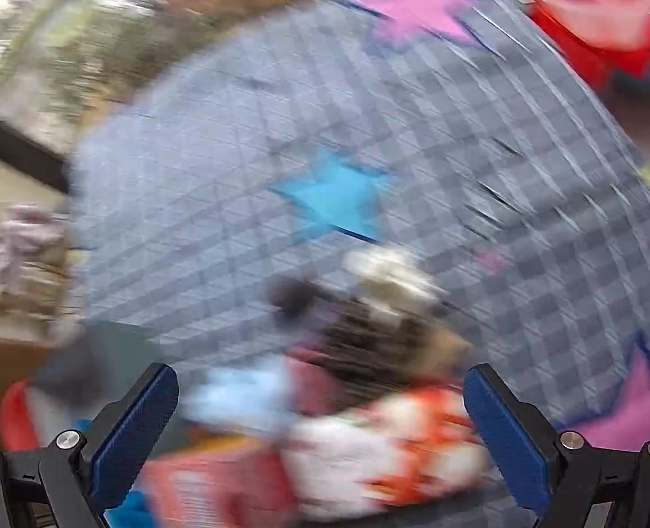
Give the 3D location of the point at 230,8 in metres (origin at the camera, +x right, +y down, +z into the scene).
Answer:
(-0.231, -0.632, 0.668)

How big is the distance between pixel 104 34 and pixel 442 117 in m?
0.808

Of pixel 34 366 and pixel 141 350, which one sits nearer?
pixel 141 350

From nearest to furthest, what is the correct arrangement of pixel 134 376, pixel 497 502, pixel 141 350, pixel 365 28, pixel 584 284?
1. pixel 497 502
2. pixel 584 284
3. pixel 134 376
4. pixel 141 350
5. pixel 365 28

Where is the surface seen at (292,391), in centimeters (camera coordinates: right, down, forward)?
(-2.6, 10.3, 26.8)

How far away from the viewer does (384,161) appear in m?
0.367

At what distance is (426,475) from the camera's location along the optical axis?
22.8 centimetres

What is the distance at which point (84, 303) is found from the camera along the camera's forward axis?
0.447 m

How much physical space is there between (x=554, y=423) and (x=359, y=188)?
319mm

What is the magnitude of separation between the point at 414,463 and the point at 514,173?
11.74 inches

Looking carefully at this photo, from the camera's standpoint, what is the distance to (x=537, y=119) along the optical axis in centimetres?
32.6

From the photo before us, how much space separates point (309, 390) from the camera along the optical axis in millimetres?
281

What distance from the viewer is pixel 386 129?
1.228ft

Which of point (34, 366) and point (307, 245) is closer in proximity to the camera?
point (307, 245)

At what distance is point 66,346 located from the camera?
1.053 feet

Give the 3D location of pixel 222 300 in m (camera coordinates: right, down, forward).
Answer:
(-0.116, 0.042, 0.382)

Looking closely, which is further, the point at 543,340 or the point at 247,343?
the point at 247,343

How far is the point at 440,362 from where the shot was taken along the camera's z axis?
270mm

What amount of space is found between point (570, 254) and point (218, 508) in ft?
1.243

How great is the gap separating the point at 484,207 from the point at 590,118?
0.198m

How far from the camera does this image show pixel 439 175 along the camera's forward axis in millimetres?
346

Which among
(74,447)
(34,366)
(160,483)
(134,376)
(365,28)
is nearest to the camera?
(74,447)

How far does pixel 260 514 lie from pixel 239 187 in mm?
350
